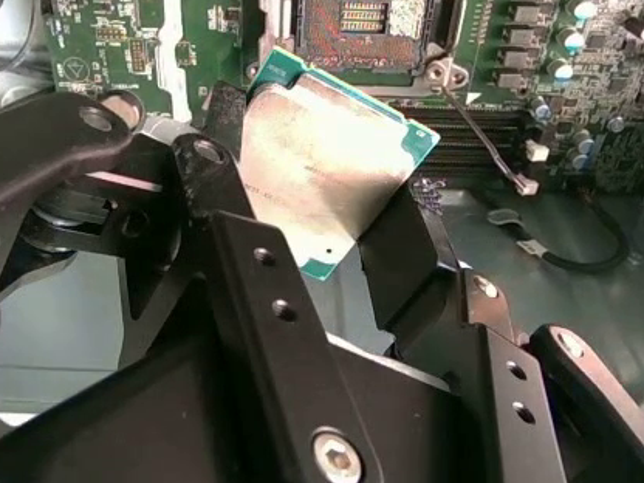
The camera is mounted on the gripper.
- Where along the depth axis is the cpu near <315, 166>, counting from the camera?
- around 5.6 inches
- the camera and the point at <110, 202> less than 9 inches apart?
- yes
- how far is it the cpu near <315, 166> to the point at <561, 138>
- around 8.2 inches
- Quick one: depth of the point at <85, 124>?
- around 4.0 inches
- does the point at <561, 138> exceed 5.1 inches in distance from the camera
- yes
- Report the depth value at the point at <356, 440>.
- around 2.7 inches
